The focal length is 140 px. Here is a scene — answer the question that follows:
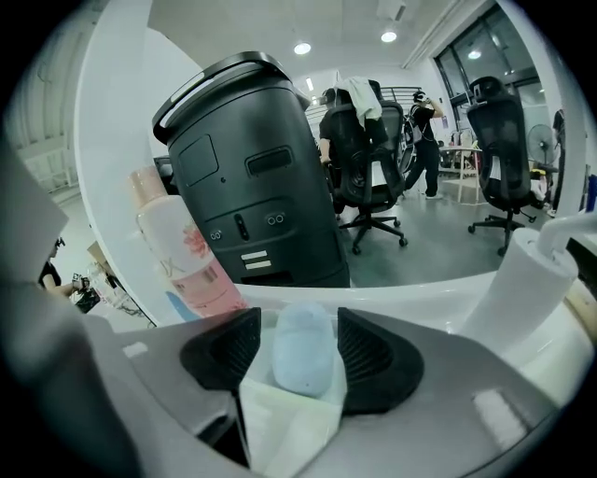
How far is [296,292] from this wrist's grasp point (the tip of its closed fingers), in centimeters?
7.5

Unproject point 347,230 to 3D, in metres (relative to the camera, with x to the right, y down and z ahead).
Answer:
(0.496, -0.088, 1.391)

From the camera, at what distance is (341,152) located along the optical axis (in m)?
0.808

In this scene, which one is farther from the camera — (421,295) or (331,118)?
(331,118)

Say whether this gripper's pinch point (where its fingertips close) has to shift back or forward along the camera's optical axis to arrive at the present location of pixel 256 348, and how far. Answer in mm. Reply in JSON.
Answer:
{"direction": "back", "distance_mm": 24}

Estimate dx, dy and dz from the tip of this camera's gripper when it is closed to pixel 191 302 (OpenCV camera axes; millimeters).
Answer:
(-102, 12, 10)

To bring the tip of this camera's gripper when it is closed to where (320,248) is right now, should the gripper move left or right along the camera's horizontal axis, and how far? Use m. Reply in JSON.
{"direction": "right", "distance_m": 0.077}

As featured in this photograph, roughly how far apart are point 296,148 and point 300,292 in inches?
13.81

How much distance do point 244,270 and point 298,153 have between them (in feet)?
1.388

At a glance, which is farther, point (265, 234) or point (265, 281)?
point (265, 281)

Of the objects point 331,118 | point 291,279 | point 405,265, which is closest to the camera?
point 291,279

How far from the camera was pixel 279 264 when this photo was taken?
0.463 meters

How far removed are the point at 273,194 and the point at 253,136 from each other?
16.8 centimetres

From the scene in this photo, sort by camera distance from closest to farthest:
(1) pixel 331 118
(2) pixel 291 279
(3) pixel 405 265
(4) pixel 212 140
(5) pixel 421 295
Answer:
(5) pixel 421 295, (4) pixel 212 140, (2) pixel 291 279, (1) pixel 331 118, (3) pixel 405 265

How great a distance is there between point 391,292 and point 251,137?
444 mm

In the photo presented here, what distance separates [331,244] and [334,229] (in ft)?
0.168

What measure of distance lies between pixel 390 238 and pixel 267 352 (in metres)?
1.327

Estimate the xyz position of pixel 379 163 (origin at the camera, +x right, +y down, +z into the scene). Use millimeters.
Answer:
(535, -500, 799)

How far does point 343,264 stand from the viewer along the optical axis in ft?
1.707

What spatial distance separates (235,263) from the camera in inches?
19.11

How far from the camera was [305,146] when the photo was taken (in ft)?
1.144

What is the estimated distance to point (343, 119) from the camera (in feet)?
2.181

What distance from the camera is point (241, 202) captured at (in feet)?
1.278

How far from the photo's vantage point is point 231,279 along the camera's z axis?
523 millimetres

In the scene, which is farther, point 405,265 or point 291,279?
point 405,265

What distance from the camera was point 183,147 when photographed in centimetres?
33.1

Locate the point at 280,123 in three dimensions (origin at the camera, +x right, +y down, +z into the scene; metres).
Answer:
(-0.049, -0.303, 0.308)
